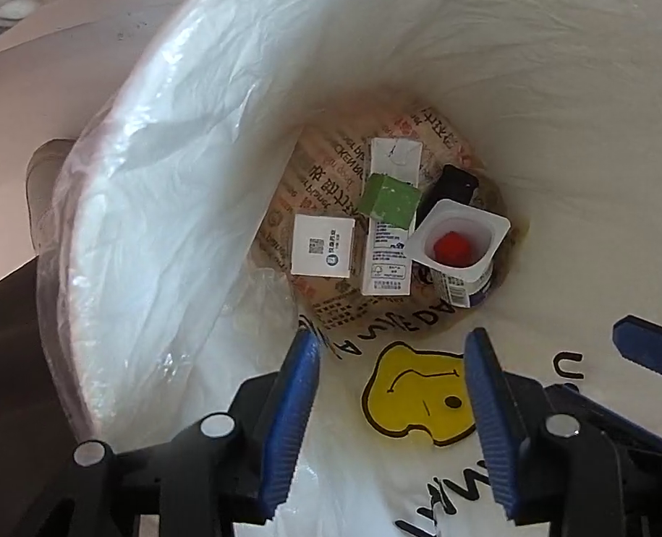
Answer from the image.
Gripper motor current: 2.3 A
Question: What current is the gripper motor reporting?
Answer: 2.3 A

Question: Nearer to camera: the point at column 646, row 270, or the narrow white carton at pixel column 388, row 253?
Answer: the point at column 646, row 270

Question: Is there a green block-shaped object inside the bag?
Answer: Yes, a green block-shaped object is lying in the bag.

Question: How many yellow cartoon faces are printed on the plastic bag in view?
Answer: One yellow face.

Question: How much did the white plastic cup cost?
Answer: I can't tell the cup's price from a photo.

